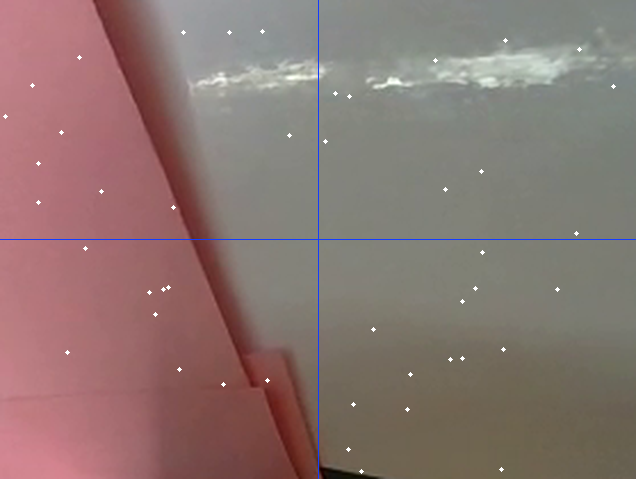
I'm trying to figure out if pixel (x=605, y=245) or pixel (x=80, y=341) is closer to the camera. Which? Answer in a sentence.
That's pixel (x=605, y=245).
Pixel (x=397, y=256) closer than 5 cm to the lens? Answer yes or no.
No.
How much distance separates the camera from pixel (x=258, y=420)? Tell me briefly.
8.9 cm from the camera.
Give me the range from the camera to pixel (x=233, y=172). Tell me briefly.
About 8.3 cm.
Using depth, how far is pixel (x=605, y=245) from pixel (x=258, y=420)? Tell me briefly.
About 3.7 cm, straight-line.
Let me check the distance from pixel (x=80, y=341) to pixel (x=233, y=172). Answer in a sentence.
I get 2.9 cm.
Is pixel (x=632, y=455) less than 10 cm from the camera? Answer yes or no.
Yes.
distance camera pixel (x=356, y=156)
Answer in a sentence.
Pixel (x=356, y=156) sits about 7.7 cm away.
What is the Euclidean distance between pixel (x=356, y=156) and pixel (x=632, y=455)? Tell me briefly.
Roughly 3.1 cm in a straight line.
